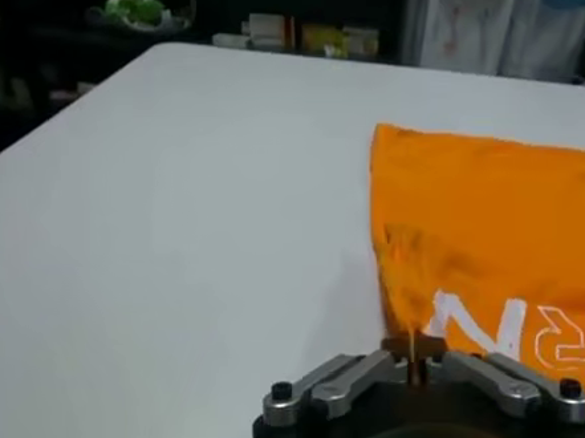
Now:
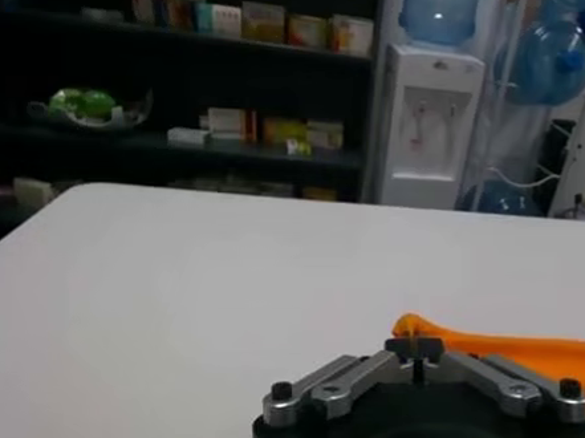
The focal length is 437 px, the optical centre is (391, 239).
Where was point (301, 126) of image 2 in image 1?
[337, 33]
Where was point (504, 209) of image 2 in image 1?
hidden
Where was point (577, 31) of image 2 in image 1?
out of view
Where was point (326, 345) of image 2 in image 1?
[364, 142]
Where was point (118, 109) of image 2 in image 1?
[167, 12]
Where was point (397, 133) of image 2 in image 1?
[431, 36]
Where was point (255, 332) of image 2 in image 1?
[311, 133]
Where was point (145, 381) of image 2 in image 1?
[236, 151]
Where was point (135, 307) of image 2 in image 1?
[222, 115]
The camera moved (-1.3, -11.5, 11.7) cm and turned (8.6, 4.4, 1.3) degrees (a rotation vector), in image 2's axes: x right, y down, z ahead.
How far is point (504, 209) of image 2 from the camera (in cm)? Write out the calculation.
Match in image 1: hidden, so can't triangulate
Depth ≈ 179.4 cm
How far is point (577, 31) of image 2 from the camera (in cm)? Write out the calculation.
Match in image 1: out of view, so can't triangulate
Depth ≈ 151.5 cm
